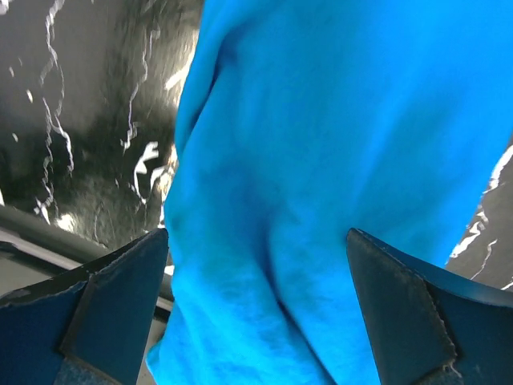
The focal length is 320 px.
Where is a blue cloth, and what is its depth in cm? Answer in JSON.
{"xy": [332, 116], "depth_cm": 13.5}
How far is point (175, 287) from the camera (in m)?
0.17
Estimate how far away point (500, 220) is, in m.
0.17
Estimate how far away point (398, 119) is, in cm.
13.2
